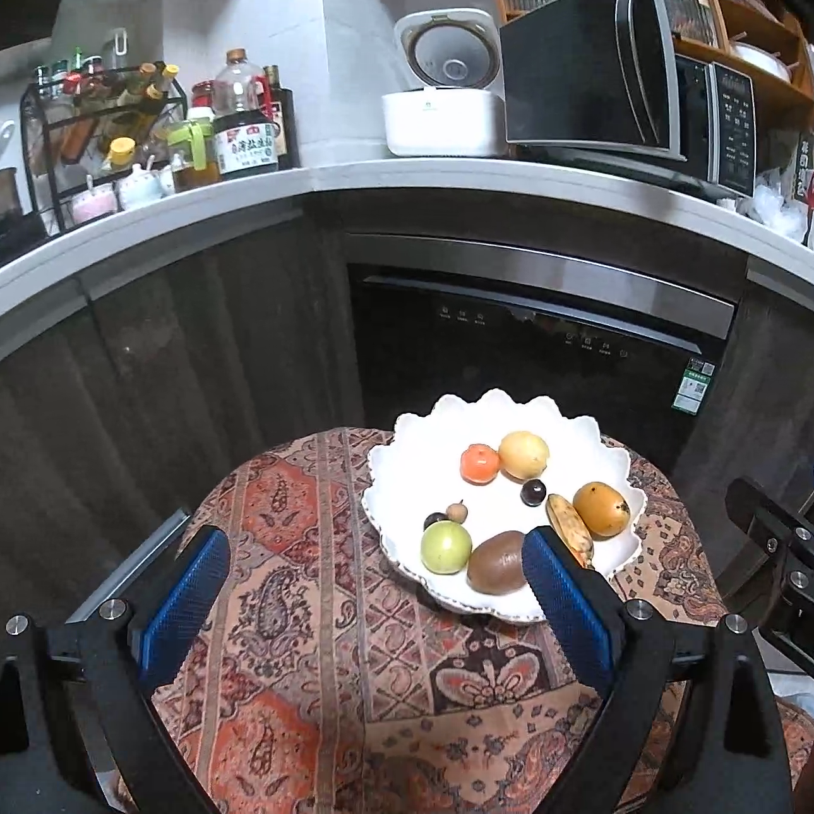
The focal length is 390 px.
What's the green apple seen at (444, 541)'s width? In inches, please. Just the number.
1.8
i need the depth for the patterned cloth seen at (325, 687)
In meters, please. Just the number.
0.273
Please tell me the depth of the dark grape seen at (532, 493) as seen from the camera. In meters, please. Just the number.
0.396
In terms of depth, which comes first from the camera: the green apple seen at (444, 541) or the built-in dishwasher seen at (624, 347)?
green apple
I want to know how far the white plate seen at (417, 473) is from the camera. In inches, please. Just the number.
16.9
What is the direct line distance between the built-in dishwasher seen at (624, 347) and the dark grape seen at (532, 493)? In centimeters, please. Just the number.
25.5
